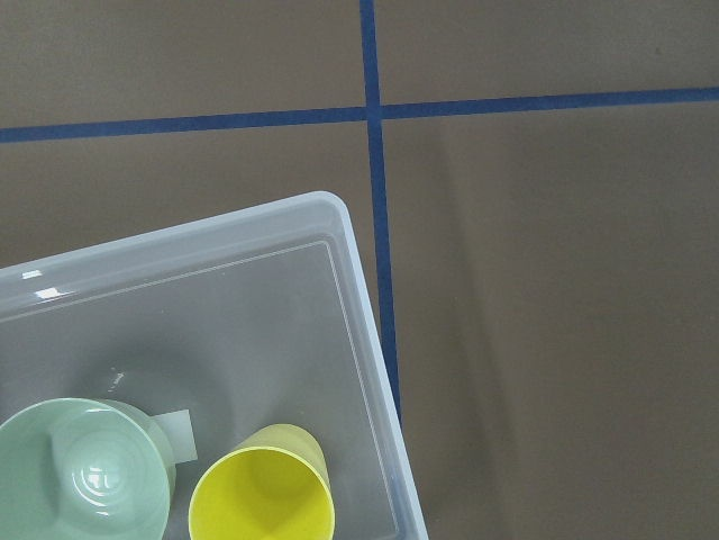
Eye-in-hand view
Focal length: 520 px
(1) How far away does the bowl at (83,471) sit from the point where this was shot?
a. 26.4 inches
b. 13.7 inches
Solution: b
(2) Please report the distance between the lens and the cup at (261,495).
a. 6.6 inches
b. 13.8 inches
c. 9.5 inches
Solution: b
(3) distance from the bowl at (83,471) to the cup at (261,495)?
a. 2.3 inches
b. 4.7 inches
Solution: b
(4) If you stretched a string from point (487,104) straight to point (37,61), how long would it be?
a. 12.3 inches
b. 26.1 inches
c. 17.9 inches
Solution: a
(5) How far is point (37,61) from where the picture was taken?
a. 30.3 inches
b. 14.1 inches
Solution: b
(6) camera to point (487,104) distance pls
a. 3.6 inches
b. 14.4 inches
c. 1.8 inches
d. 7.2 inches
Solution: b
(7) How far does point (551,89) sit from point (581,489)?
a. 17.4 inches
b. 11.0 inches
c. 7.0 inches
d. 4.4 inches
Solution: b
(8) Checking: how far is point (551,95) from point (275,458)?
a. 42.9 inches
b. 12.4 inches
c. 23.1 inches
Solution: b
